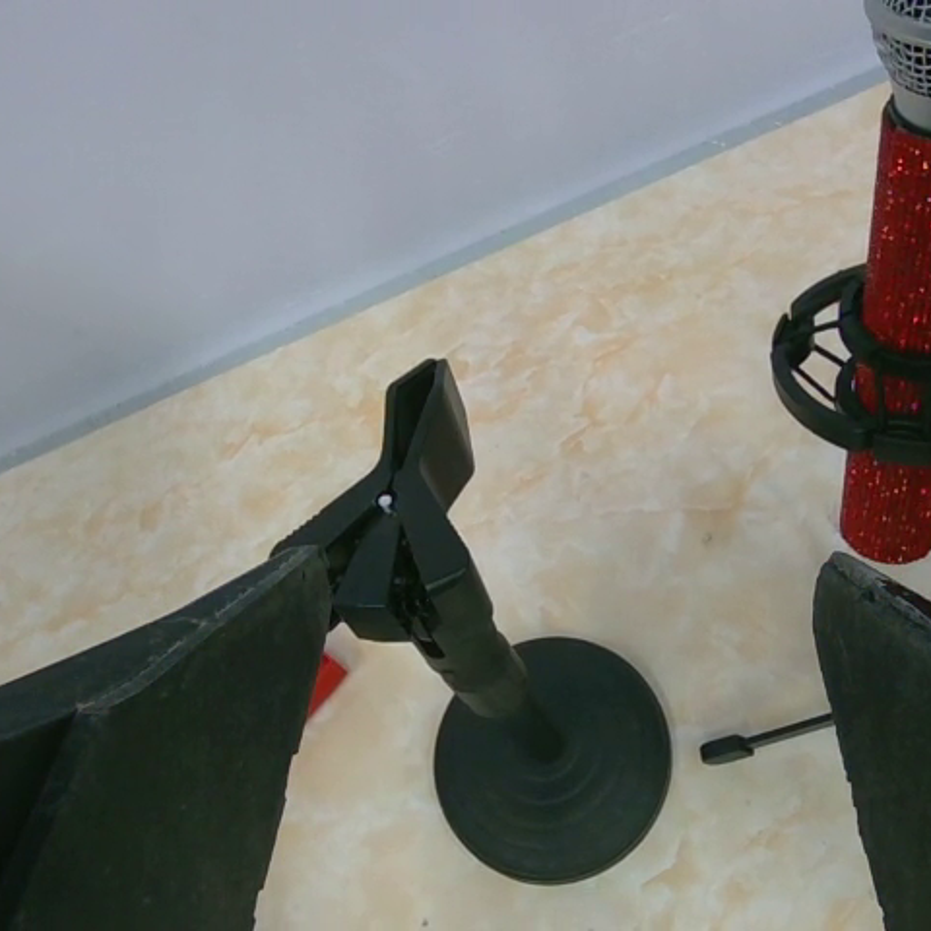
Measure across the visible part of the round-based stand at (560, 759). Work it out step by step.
Actual size ≈ 10.8 cm
Edge pixels: (462, 843), (648, 685)
Size in the image = sqrt((648 - 462)^2 + (843 - 685)^2) = 244 px
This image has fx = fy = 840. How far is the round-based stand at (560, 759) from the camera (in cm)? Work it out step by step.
Distance from the camera = focal length * actual size / size in the image = 840 * 10.8 / 244 = 37.2 cm
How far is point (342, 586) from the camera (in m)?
0.199
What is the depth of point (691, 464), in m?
0.463
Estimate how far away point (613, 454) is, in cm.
47.5
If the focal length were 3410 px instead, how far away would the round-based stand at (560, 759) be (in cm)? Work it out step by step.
Distance from the camera = focal length * actual size / size in the image = 3410 * 10.8 / 244 = 150.9 cm
